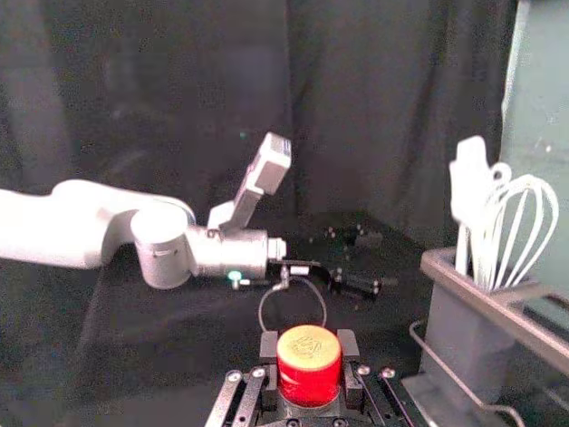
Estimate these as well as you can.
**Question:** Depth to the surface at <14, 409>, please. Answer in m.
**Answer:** The z-distance from the camera to the surface at <14, 409> is 0.892 metres.

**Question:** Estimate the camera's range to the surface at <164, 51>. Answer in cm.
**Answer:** The camera is separated from the surface at <164, 51> by 68.9 centimetres.

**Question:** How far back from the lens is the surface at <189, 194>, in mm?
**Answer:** Seen from the camera, the surface at <189, 194> lies at a depth of 804 millimetres.

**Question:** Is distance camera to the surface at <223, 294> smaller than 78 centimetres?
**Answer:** yes

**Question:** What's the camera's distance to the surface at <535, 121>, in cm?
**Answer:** The surface at <535, 121> sits 76.2 centimetres from the camera.

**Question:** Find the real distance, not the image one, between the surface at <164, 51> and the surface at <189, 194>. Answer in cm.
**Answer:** Between the surface at <164, 51> and the surface at <189, 194>, the distance is 29.7 centimetres.

